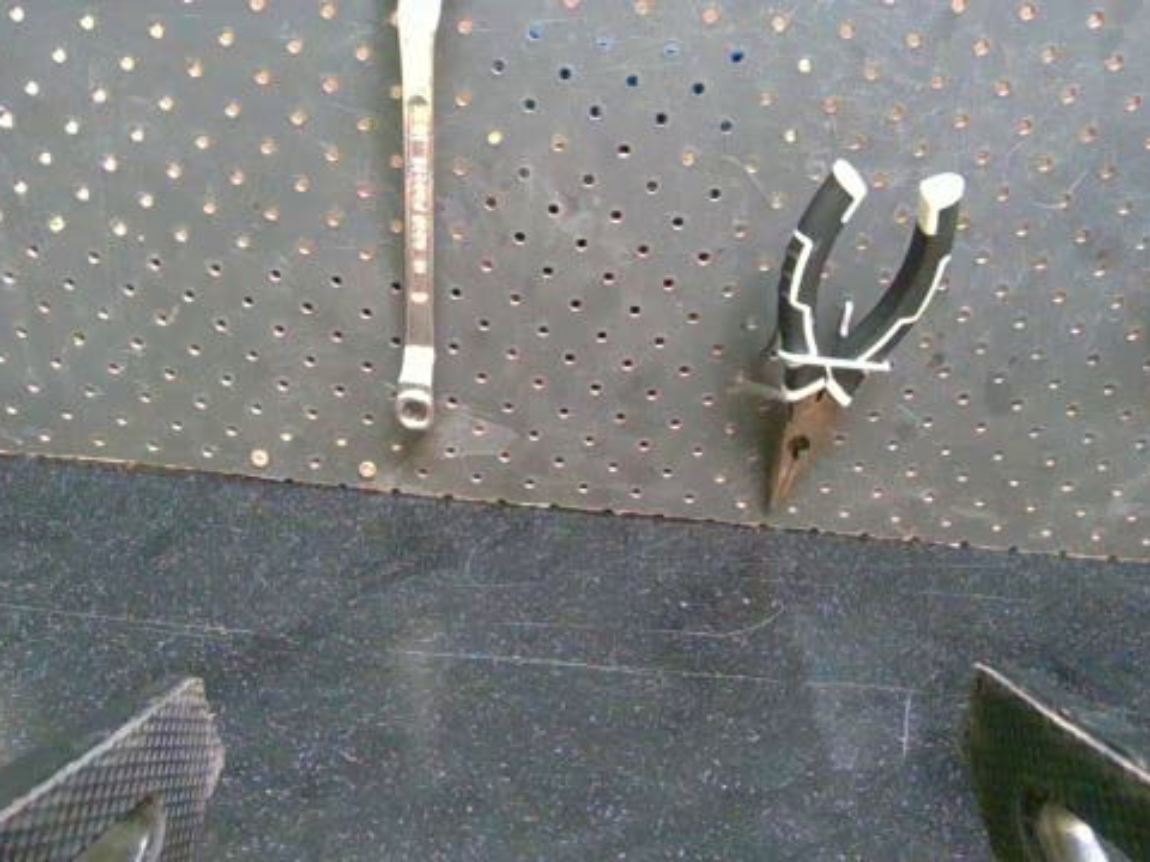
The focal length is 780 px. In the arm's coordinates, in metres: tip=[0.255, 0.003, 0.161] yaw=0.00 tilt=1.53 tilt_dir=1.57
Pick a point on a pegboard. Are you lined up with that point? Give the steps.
Pegboard: at (109, 240)
Going straight down, the gripper lands: below the image
Offset right in the image: about -0.209 m
Offset up in the image: about 0.242 m
Image right, in the arm's axes = (cos(yaw), sin(yaw)) = (cos(0.00), sin(0.00)) = (1.000, 0.000)
Image up, in the arm's axes = (-sin(yaw), cos(yaw)) = (0.000, 1.000)
Move = offset right * image right + offset up * image up = -0.209 * (1.000, 0.000) + 0.242 * (0.000, 1.000) = (-0.209, 0.242) m
New position = tip + move = (0.255, 0.003) + (-0.209, 0.242) = (0.046, 0.245) m
Distance to move = sqrt((-0.209)^2 + 0.242^2) = 0.320 m
Lined up (within 0.02 m)? 0.320 >= 0.02, so no
